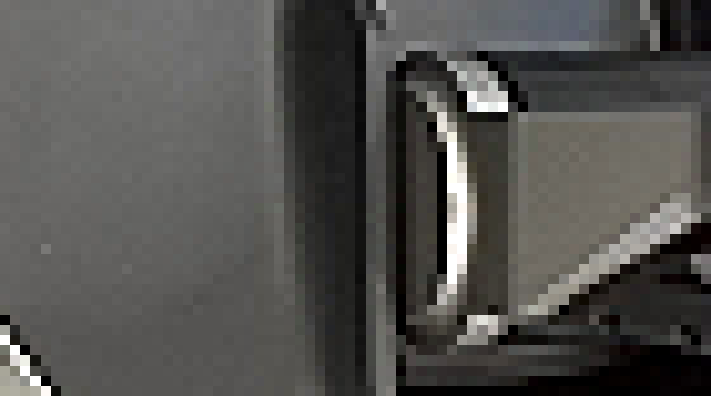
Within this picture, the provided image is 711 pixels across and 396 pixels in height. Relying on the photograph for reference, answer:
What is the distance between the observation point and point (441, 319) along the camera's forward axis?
14.31 inches

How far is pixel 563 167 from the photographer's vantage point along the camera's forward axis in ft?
1.039

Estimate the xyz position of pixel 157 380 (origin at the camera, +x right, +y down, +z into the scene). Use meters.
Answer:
(-0.084, 0.077, 0.384)

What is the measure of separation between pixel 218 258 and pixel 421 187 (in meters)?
0.095

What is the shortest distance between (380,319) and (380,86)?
0.320 ft

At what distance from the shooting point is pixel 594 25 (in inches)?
19.99

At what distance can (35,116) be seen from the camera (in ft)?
1.239

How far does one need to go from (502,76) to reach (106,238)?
0.175 m

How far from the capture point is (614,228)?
0.998 feet

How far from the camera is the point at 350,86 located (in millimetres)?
393

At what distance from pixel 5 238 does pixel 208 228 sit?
0.084m

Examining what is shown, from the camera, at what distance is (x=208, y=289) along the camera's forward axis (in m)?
0.393

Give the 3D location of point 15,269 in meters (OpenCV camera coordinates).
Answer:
(-0.140, 0.029, 0.371)

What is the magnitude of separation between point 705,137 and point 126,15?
0.787ft

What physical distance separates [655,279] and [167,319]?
0.194m

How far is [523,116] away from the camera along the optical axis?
331 mm

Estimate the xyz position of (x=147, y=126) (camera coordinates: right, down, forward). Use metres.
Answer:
(-0.090, -0.031, 0.390)

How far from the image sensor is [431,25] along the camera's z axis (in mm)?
473
